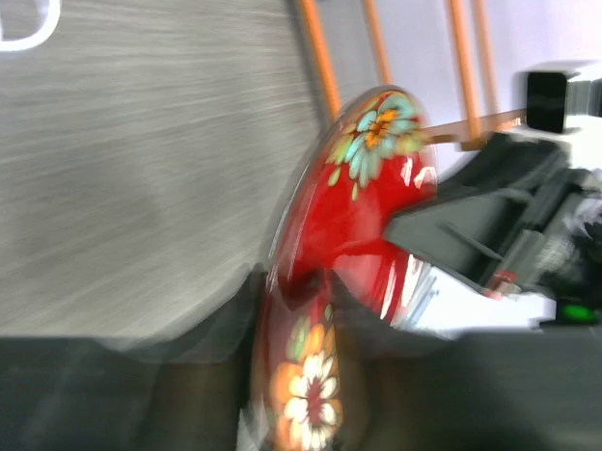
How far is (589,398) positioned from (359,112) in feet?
0.429

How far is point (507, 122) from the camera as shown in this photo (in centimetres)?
44.4

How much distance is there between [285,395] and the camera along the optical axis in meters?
0.131

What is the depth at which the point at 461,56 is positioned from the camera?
1.234ft

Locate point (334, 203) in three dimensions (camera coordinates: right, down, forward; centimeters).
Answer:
(1.3, -0.9, 15.3)

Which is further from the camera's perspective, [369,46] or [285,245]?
[369,46]

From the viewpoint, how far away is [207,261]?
0.302 metres

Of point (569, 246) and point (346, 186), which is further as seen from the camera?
point (569, 246)

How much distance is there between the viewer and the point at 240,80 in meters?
0.342

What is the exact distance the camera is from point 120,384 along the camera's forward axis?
0.032 m

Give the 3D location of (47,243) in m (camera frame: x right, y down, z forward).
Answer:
(-0.143, 0.010, 0.212)

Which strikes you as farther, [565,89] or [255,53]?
[255,53]

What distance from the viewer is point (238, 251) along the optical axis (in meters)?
0.329

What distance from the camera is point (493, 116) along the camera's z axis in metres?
0.469

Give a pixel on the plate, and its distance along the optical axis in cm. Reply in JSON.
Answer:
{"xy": [366, 187], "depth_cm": 17.5}

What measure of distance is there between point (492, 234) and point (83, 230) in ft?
0.815

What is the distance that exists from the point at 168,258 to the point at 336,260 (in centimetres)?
15.5

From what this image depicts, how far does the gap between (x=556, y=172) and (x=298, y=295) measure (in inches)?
7.13
